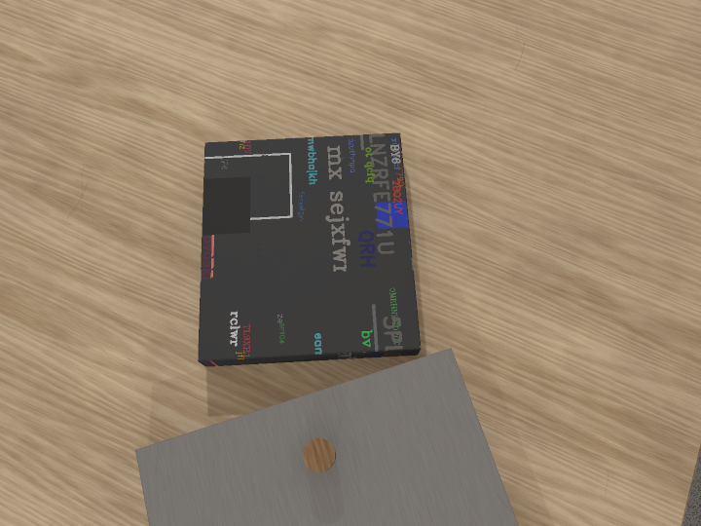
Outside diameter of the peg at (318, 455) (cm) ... 2
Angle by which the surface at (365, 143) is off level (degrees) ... 0
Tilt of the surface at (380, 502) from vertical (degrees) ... 90
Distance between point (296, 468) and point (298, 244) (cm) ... 15
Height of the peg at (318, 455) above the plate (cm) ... 2
